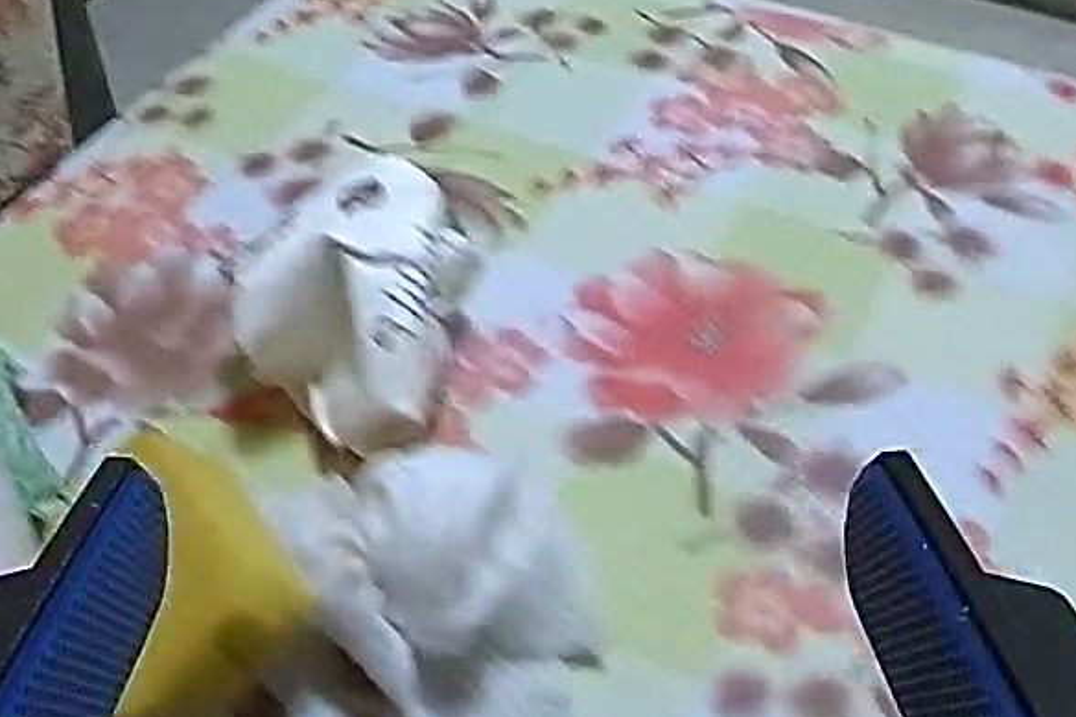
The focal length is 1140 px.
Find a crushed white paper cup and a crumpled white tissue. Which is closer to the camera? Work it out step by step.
Crushed white paper cup: at (354, 293), depth ≈ 29.3 cm
Crumpled white tissue: at (474, 570), depth ≈ 23.8 cm
Depths: 23.8 < 29.3
Answer: crumpled white tissue
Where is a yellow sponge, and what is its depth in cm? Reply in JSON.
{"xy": [207, 598], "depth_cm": 21.7}
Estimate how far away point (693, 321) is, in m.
0.335
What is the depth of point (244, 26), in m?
0.483
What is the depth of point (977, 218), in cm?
36.3
